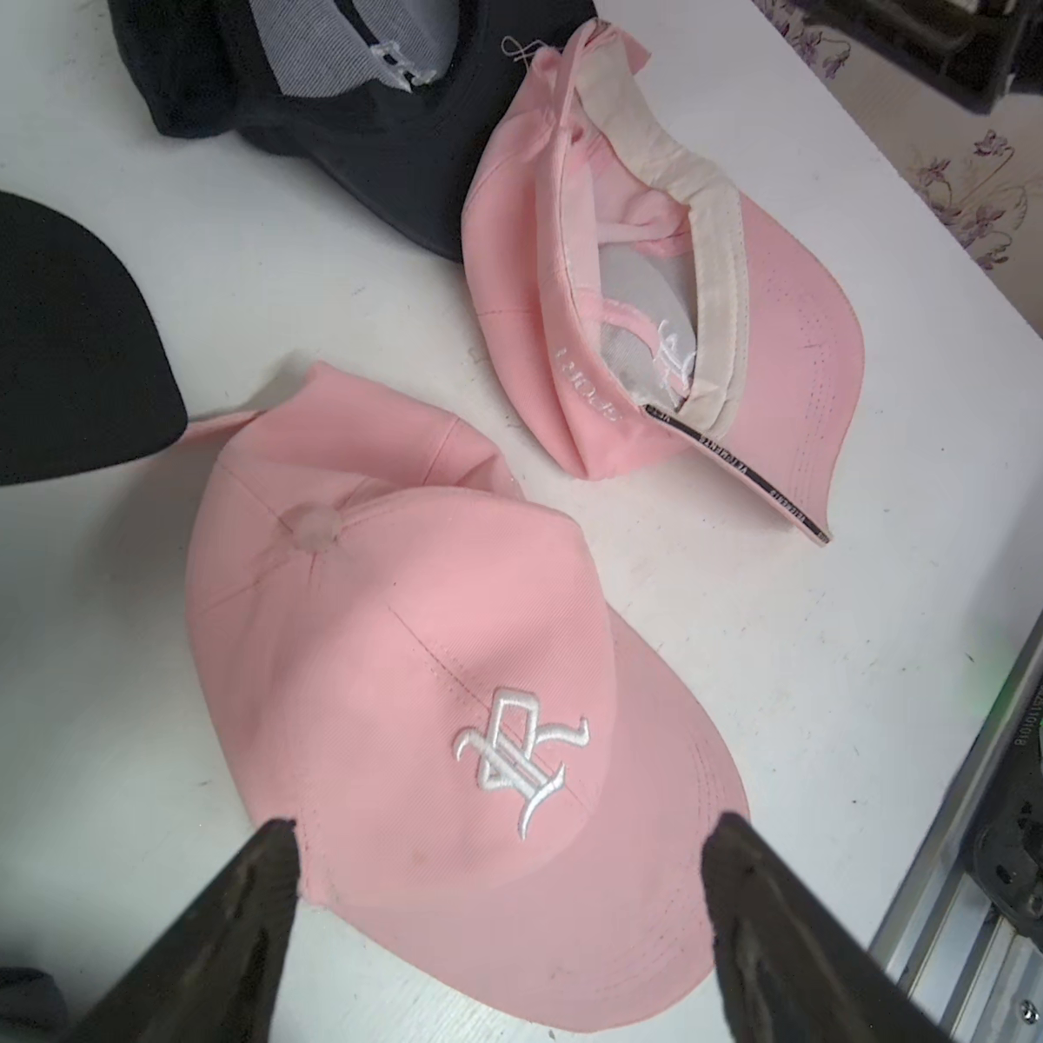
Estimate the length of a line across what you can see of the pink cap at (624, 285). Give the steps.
Physical size ≈ 26.3 cm
Endpoints: (495, 130), (828, 531)
Size in pixels = sqrt((828 - 495)^2 + (531 - 130)^2) = 521 px
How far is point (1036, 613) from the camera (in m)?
0.377
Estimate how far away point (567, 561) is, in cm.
22.9
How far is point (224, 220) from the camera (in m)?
0.293
